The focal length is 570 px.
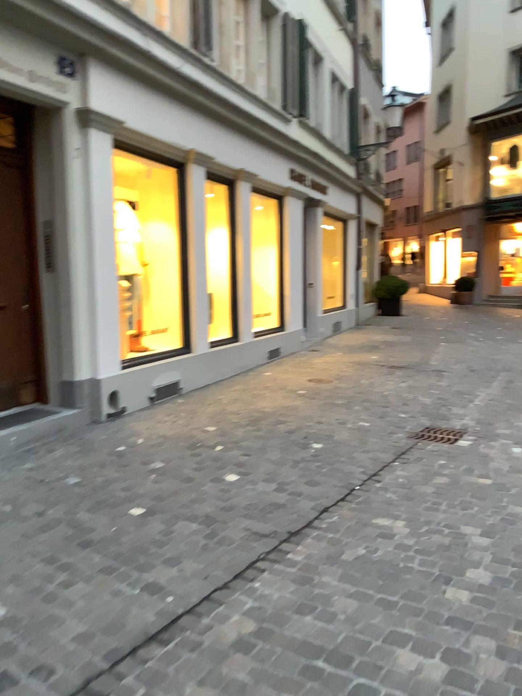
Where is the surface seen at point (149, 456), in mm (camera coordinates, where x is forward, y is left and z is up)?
(4262, 821, -865)

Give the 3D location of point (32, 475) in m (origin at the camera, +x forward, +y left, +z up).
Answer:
(3.86, 1.53, -0.91)

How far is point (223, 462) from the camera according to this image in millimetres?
4172

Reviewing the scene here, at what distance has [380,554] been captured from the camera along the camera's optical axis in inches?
110

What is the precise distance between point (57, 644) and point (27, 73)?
3.94m

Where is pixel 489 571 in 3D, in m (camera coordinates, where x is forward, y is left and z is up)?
(2.57, -1.03, -1.03)

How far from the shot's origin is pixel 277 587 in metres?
2.53

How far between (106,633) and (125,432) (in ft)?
8.95

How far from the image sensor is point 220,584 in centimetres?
257

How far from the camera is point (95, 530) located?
3.08m

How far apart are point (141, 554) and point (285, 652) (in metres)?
1.01

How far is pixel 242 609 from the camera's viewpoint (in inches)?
93.4

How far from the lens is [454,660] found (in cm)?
199

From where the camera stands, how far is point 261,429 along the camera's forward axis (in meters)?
4.99

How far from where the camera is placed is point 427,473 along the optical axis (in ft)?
12.8

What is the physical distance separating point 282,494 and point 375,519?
0.64m
